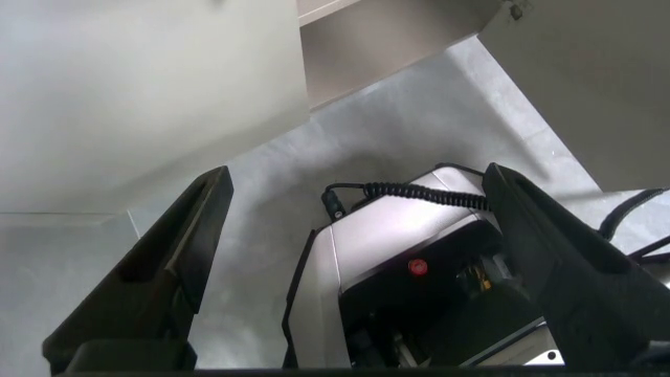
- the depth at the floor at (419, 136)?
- Its depth is about 766 millimetres.
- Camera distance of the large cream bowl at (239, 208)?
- This image doesn't seem to have a large cream bowl in it.
